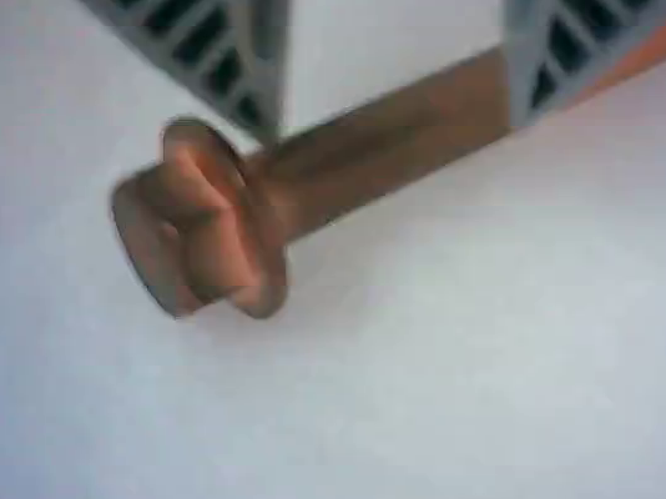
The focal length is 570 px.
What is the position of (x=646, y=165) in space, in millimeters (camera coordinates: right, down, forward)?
(73, -20, 138)

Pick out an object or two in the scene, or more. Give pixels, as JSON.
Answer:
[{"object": "bolt", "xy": [292, 196]}]

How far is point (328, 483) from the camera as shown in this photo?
0.181 m

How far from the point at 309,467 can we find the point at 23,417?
0.090m

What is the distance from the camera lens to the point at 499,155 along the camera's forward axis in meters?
0.137

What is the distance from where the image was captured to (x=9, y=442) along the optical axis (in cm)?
17.6

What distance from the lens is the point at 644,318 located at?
0.508 ft

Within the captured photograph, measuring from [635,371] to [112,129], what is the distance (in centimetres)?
15.2

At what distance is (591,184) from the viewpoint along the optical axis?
0.458ft

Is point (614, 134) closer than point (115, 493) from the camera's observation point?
Yes

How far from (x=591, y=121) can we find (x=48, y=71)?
12.6cm

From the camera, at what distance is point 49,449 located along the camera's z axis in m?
0.177

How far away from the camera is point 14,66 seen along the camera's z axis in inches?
5.06

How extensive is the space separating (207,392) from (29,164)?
8.0 cm

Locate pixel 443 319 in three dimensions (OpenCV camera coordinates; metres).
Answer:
(0.030, 0.019, 0.156)

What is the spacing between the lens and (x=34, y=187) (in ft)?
0.463
